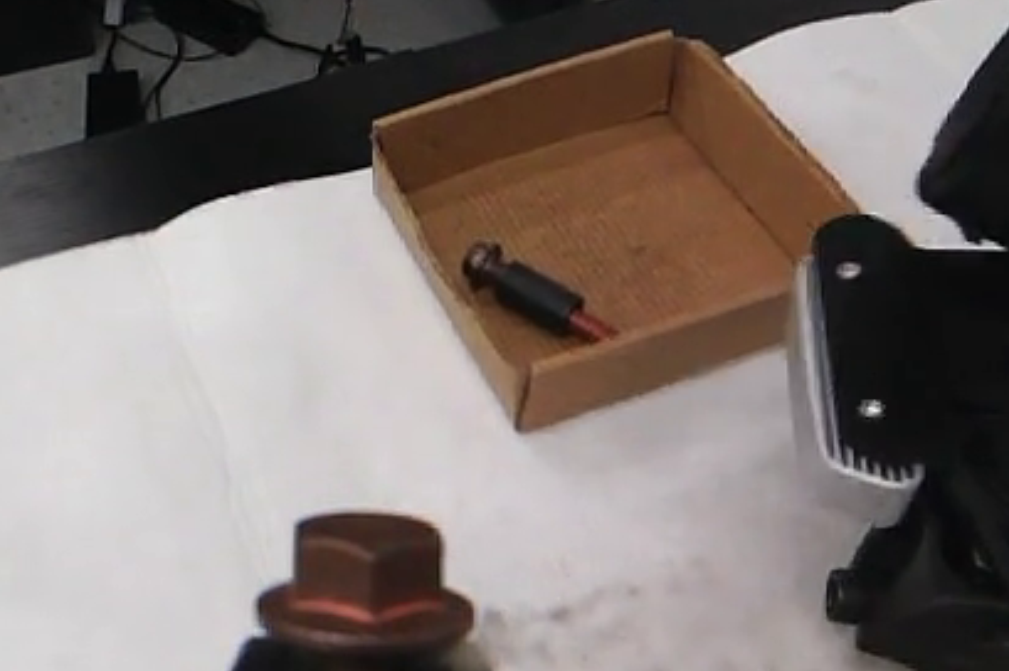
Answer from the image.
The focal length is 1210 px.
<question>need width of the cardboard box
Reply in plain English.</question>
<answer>Something like 171 mm.</answer>
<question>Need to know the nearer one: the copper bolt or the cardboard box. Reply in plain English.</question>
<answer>The nearer one is the copper bolt.</answer>
